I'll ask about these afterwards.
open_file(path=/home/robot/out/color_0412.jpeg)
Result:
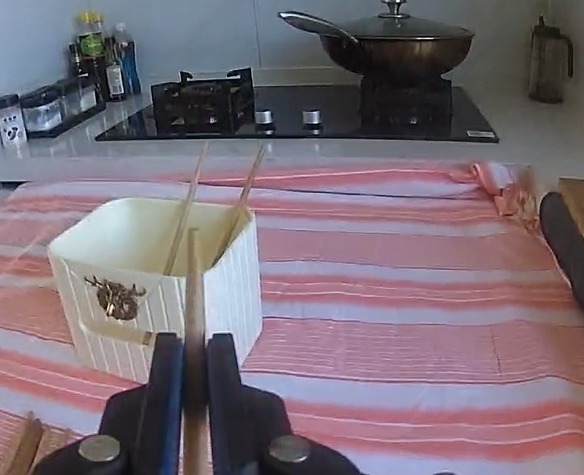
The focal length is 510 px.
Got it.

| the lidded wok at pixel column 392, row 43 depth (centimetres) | 84 |
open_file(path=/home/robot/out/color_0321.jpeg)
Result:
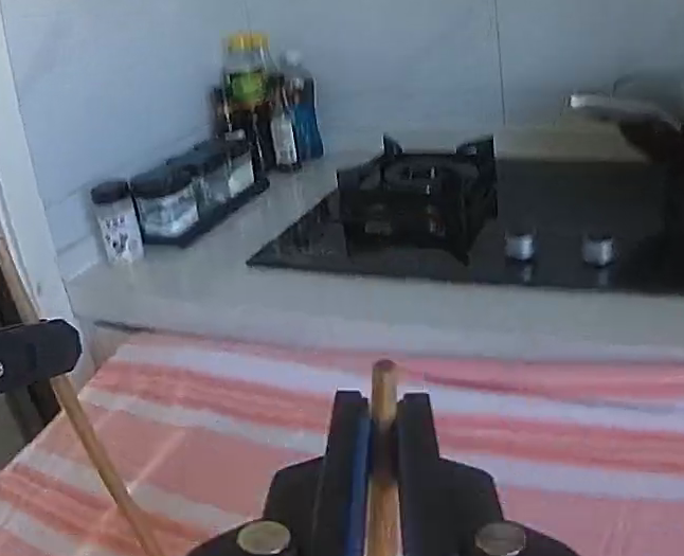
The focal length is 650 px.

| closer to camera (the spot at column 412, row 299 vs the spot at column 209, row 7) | spot at column 412, row 299 |
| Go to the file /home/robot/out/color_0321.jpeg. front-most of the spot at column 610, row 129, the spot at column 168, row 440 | spot at column 168, row 440 |
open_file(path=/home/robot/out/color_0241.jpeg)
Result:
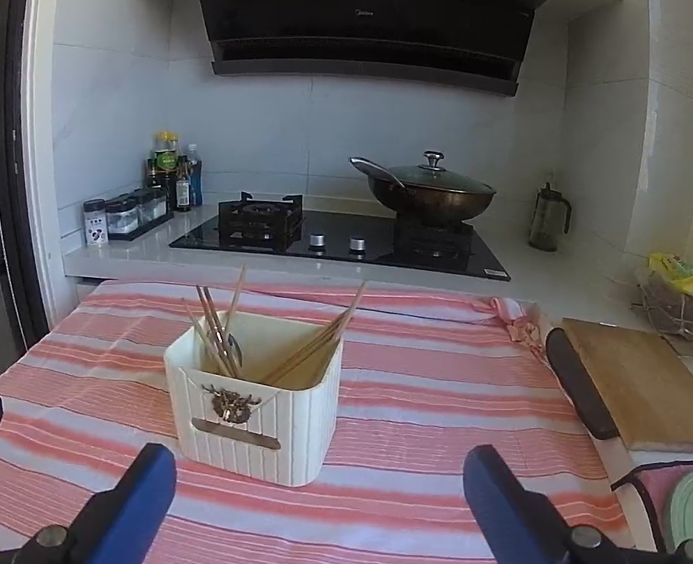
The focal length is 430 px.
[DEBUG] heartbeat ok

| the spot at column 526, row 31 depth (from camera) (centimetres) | 92 |
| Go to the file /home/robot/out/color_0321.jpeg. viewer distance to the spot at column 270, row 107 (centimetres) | 110 |
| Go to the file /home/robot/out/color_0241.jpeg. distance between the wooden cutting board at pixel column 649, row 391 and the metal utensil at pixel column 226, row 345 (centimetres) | 55 |
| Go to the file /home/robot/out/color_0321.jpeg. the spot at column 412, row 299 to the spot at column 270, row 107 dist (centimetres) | 57 |
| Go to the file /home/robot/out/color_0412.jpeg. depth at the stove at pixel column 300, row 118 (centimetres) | 95 |
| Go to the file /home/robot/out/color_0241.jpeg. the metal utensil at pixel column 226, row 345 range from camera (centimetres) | 46 |
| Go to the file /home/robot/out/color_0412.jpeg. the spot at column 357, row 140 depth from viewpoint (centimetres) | 84 |
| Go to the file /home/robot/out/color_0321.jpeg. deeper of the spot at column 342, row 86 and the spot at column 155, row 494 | spot at column 342, row 86 |
